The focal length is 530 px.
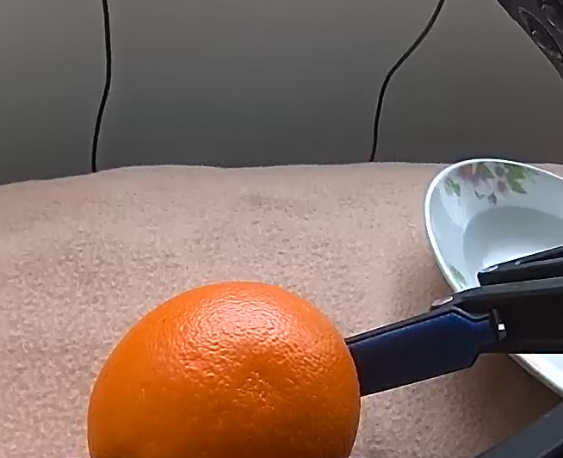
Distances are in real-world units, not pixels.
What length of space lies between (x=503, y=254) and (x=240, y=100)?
239 mm

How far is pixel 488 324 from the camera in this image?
0.14 metres

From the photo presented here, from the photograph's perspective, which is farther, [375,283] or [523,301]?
[375,283]

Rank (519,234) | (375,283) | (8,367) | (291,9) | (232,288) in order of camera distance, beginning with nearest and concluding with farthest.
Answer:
(232,288) → (8,367) → (375,283) → (519,234) → (291,9)

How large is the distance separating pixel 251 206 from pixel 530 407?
0.521 feet

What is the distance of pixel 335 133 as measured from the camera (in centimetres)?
46.3

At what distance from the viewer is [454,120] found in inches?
19.74

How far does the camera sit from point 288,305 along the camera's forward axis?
12.4cm

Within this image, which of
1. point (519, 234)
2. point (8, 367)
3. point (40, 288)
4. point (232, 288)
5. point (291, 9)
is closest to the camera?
point (232, 288)

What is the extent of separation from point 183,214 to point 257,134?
0.21 meters

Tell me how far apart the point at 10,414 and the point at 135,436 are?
0.268 ft

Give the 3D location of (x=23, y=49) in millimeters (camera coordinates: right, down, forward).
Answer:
(-174, -134, 327)

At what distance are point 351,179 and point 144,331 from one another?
0.674 ft

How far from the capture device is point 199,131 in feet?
1.37

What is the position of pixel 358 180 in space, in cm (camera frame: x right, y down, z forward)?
(4.4, -2.9, 30.2)

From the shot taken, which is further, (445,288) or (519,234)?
(519,234)

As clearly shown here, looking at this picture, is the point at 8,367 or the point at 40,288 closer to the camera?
the point at 8,367

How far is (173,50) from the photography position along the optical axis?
0.37 metres

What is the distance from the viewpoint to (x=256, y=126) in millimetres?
432

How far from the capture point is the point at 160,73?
1.231ft

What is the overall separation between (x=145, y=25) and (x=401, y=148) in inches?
10.40

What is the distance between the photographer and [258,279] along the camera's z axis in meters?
0.22

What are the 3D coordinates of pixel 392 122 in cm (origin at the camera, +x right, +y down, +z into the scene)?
(10.3, -10.0, 47.7)
